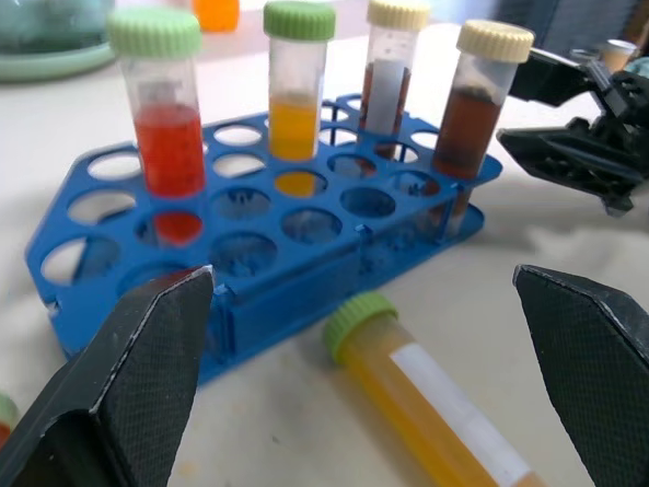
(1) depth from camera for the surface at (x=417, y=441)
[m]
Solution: 0.149 meters.
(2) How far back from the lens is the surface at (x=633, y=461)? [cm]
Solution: 6.3 centimeters.
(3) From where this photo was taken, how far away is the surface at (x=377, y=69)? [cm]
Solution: 25.2 centimeters.
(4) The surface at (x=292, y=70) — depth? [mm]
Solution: 208 millimeters.
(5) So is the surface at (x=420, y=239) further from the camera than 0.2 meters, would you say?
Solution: Yes.
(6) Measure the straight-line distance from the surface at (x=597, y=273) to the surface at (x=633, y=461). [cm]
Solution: 22.1 centimeters.
